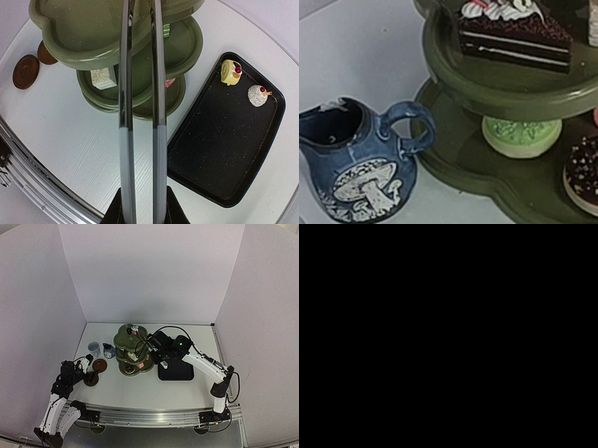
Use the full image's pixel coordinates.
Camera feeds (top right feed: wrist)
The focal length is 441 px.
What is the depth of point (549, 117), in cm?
24.4
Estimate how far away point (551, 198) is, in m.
0.35
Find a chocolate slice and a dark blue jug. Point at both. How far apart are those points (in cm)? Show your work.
Chocolate slice: pixel (513, 25), depth ≈ 24.5 cm
Dark blue jug: pixel (358, 159), depth ≈ 32.5 cm
Difference across the image ≈ 13.3 cm
Depth difference = 32.5 − 24.5 = 8.0 cm
Straight-line distance = √(difference across the image² + depth difference²) = √(13.3² + 8.0²) = 15.5 cm
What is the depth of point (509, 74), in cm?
26.2
